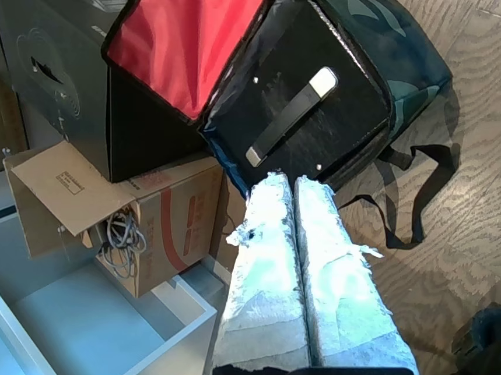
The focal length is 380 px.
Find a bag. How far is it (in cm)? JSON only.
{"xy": [300, 79], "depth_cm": 46.6}
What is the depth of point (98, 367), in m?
1.11
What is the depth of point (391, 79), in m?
0.39
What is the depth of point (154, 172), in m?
0.76
